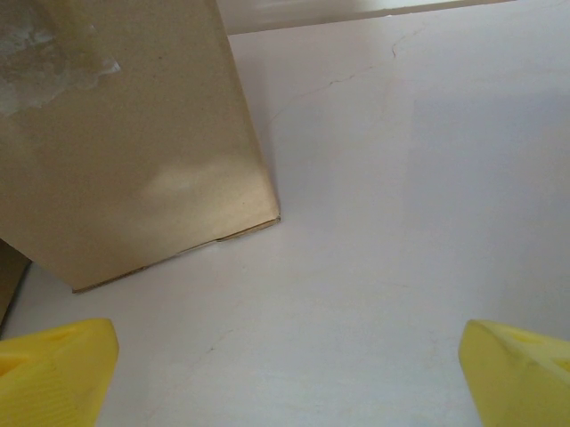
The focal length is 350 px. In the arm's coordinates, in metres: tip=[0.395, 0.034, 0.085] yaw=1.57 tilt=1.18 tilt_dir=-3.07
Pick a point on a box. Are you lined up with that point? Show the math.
Box: pixel (134, 166)
Spot straight below the gripper: (317, 400)
Error right in the picture: about -0.070 m
Error up in the picture: about 0.082 m
Picture right, in the arm's axes = (cos(yaw), sin(yaw)) = (cos(1.57), sin(1.57)) = (0.001, 1.000)
Picture up, in the arm's axes = (-sin(yaw), cos(yaw)) = (-1.000, 0.001)
Move = error right * picture right + error up * picture up = -0.070 * (0.001, 1.000) + 0.082 * (-1.000, 0.001) = (-0.082, -0.070) m
Goal = tip + move = (0.395, 0.034) + (-0.082, -0.070) = (0.313, -0.036) m
Distance to move = sqrt((-0.082)^2 + (-0.070)^2) = 0.108 m
Lined up (within 0.02 m)? 0.108 >= 0.02, so no
